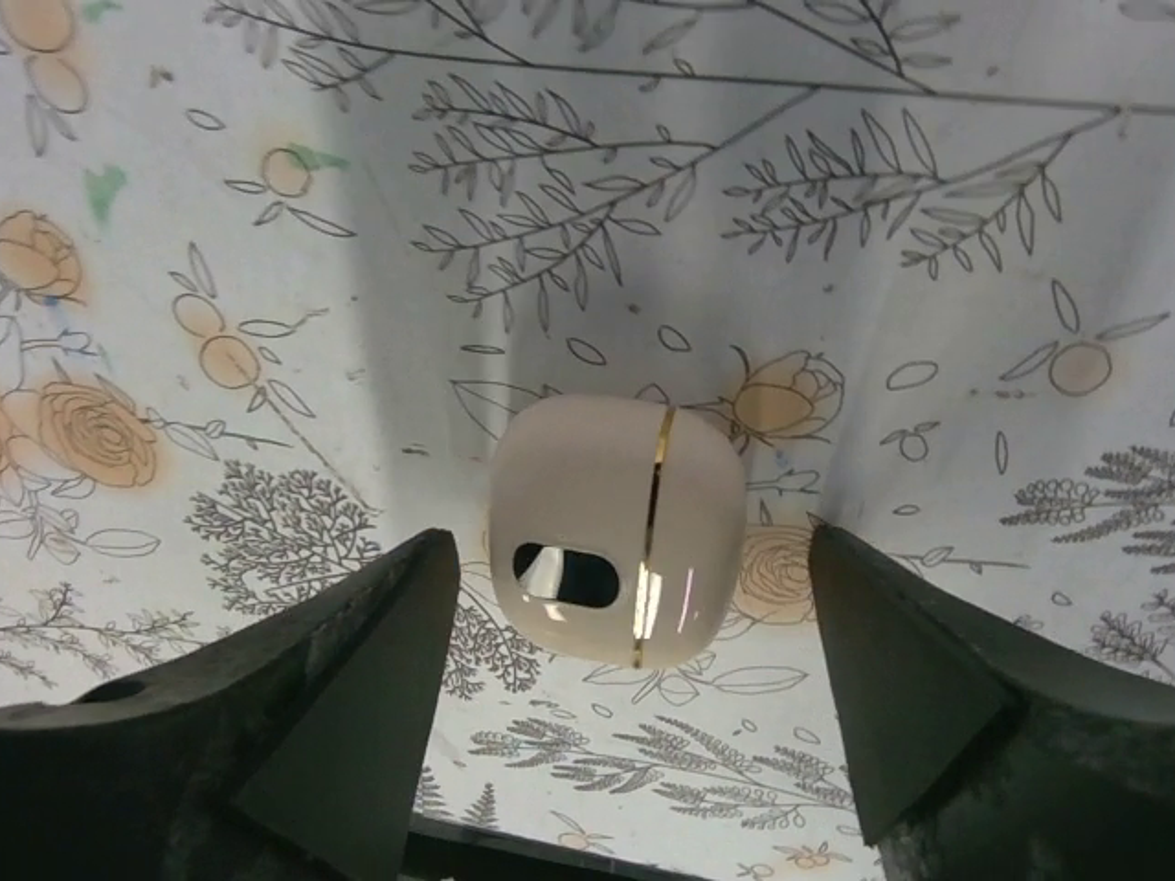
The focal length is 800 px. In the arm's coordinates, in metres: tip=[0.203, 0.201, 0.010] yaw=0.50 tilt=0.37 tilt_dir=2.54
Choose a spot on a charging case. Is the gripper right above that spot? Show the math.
Charging case: pixel (615, 472)
Where the gripper would land: (633, 547)
Error right in the picture ≈ 0.000 m
Error up in the picture ≈ 0.024 m
Picture right, in the arm's axes = (cos(yaw), sin(yaw)) = (cos(0.50), sin(0.50)) = (0.878, 0.479)
Picture up, in the arm's axes = (-sin(yaw), cos(yaw)) = (-0.479, 0.878)
Move = error right · picture right + error up · picture up = 0.000 · (0.878, 0.479) + 0.024 · (-0.479, 0.878) = (-0.011, 0.021) m
New position = tip + move = (0.203, 0.201) + (-0.011, 0.021) = (0.192, 0.222) m
Distance to move = √((-0.011)² + 0.021²) = 0.024 m
Lined up (within 0.02 m)? 0.024 ≥ 0.02, so no
